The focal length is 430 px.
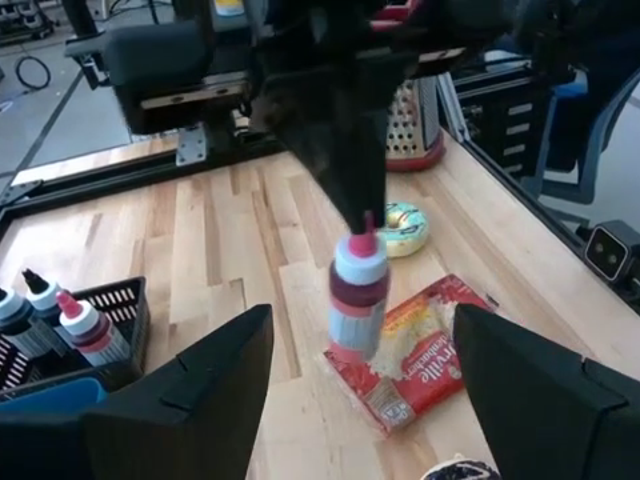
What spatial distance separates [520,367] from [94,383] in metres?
0.369

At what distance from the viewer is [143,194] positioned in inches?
27.85

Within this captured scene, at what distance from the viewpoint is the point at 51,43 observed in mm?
5237

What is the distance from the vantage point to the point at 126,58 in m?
0.156

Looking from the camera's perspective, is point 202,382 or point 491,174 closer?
point 202,382

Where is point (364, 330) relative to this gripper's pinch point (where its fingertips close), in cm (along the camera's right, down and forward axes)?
(1.4, 3.1, 13.8)

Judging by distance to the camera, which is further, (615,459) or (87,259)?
(87,259)

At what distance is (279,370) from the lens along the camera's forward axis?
1.358ft

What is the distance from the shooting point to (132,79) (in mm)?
156

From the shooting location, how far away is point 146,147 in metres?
0.825

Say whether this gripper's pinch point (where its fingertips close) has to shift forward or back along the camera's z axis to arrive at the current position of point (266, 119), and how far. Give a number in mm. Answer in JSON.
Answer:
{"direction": "forward", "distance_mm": 95}

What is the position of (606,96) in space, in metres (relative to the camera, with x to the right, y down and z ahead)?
(0.708, -0.355, 1.052)

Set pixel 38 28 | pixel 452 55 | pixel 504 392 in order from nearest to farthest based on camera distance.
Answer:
1. pixel 504 392
2. pixel 452 55
3. pixel 38 28

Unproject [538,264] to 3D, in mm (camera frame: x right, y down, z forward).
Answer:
(238, 27, 465)

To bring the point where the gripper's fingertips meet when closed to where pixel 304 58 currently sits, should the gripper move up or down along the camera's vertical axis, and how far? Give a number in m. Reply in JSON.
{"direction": "up", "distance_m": 0.099}

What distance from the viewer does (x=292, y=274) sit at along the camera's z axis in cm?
51.3

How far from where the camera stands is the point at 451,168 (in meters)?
0.634

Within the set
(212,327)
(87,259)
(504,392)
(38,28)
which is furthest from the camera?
(38,28)

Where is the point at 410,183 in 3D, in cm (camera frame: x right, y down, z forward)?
(12.9, -8.1, 61.9)

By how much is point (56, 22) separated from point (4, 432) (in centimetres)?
685.2

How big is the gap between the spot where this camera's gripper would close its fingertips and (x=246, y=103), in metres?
0.134

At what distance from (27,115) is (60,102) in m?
0.292

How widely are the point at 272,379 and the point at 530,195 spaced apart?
0.396 metres

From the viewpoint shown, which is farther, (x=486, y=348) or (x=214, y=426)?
(x=486, y=348)

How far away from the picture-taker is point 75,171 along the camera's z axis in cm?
78.5

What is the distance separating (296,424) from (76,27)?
3.327ft

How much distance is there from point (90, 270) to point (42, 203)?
0.225m
